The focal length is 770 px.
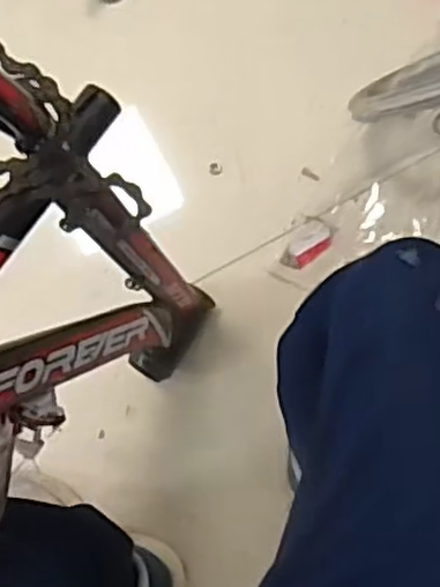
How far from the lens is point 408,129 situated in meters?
1.002

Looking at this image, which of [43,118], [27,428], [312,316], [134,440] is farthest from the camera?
[134,440]

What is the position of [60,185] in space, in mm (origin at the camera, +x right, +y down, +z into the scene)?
(-90, -61, 437)

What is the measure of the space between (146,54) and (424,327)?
2.254ft

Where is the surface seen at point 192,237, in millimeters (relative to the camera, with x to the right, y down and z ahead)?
(-36, -72, 1000)

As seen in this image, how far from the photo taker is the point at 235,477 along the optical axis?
38.85 inches

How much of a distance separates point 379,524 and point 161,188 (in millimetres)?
635

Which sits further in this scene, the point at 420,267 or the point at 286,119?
the point at 286,119

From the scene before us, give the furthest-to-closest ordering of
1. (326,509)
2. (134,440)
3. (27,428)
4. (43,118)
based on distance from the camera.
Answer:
(134,440) > (27,428) > (326,509) > (43,118)

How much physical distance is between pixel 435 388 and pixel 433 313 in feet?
0.150

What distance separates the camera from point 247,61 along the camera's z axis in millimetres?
1029

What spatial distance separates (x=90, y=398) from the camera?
0.979 metres

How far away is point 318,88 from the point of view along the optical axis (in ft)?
3.355

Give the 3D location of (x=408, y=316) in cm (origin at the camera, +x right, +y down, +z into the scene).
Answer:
(11.6, 1.4, 47.5)

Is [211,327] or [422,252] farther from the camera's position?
[211,327]

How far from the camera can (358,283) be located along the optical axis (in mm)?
502

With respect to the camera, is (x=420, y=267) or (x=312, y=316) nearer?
(x=420, y=267)

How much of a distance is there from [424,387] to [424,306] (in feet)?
0.162

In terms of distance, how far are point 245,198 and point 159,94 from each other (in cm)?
18.0

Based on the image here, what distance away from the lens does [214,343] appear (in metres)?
0.988

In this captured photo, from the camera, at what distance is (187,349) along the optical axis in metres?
0.988

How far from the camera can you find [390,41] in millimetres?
1017

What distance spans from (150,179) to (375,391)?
1.977 ft
